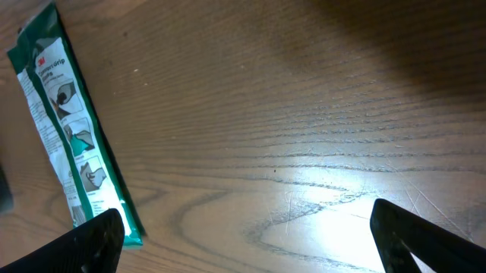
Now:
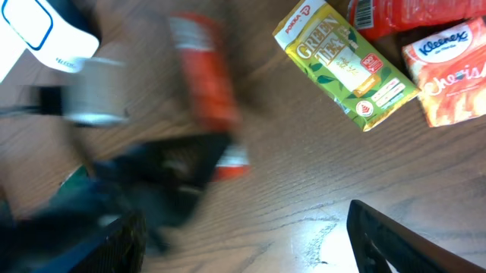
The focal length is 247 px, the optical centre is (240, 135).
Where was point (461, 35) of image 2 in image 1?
out of view
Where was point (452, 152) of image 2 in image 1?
out of view
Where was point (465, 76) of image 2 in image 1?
out of view
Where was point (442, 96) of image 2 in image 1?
out of view
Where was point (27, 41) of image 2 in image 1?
out of view
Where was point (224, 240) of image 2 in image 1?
[277, 168]
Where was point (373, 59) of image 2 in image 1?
out of view
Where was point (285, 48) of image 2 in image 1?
out of view
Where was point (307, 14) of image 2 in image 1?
out of view
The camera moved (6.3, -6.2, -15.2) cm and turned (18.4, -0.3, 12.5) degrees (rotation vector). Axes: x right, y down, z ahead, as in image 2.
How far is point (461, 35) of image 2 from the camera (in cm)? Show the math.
Same point in image 1: out of view, so can't triangulate
Depth ≈ 19.0 cm
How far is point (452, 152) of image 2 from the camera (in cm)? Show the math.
Same point in image 1: out of view, so can't triangulate
Depth ≈ 21.8 cm
